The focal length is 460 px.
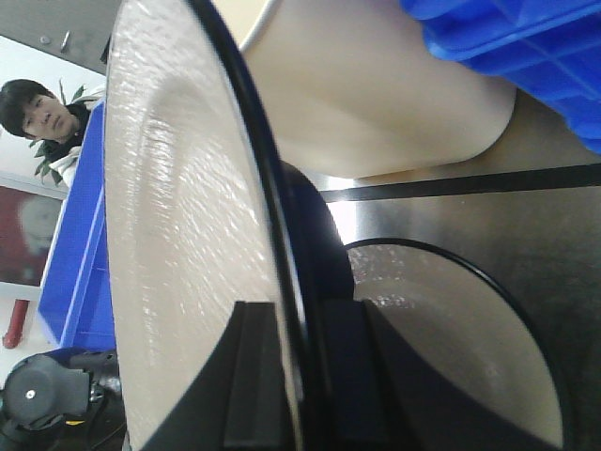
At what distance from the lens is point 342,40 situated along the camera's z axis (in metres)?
0.223

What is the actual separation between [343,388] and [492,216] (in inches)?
11.38

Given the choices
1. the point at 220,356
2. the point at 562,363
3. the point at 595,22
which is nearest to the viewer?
the point at 220,356

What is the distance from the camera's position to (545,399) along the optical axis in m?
0.254

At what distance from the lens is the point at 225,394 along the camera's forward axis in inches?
3.29

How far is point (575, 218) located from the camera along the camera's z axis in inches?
11.72

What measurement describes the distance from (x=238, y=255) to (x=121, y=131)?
104mm

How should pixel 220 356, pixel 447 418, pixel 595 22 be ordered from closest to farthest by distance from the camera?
pixel 447 418
pixel 220 356
pixel 595 22

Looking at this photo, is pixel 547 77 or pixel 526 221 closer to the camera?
pixel 547 77

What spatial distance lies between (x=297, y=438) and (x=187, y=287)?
0.151 meters

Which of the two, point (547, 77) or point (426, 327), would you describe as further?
point (426, 327)

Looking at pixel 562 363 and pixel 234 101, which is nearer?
pixel 234 101

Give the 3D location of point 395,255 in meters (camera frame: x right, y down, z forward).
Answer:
(0.069, 0.032, 0.336)

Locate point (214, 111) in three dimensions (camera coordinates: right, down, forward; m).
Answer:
(-0.030, -0.035, 0.163)

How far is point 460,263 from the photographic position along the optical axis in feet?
0.983

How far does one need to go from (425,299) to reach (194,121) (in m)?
0.208

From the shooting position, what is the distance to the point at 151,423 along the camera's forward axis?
225 mm

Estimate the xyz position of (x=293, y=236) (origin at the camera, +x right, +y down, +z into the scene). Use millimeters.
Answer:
(-1, 5, 96)

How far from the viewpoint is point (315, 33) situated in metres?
0.217

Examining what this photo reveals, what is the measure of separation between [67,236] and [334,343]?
932 mm

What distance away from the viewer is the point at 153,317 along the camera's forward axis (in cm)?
23.8

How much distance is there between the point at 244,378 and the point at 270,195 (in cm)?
3.6

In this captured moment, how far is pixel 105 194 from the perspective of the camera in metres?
0.255
